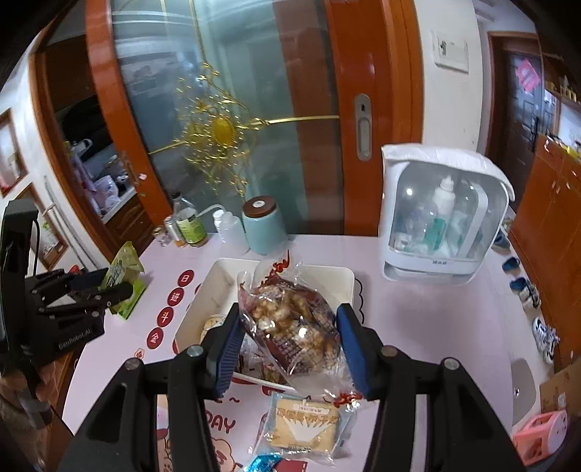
which is nearer, the spot at pixel 115,176 or the spot at pixel 177,113
Tell me briefly.
Looks like the spot at pixel 177,113.
For my depth test, please say which of the spot at pixel 359,68 and the spot at pixel 133,354 is the farther object. Tell me briefly.
That would be the spot at pixel 133,354.
What depth would a depth sensor at the camera report for the spot at pixel 249,120, in m? A rough figure will do. Tell me briefly.
Looks like 0.47 meters.
does the spot at pixel 229,433 sit further than 0.62 meters away from the lens
No
What's the distance to the spot at pixel 253,207 from the camera position, in m? A rough figure will do. Tell me briefly.
Roughly 0.55 meters from the viewpoint.
What is the direct line distance between the spot at pixel 249,120 and the spot at pixel 115,176, in m? A rough figure will do. Tell me briefly.
Roughly 1.45 meters.
How far is the spot at pixel 133,354 from the spot at pixel 229,433, in m? A rough figure will do. Tell me briefly.
It comes to 0.33 meters.
How far is the spot at pixel 177,113 away from the spot at pixel 359,68, in m? A rough figure will do. Tell me briefly.
Around 0.48 meters, point to point.
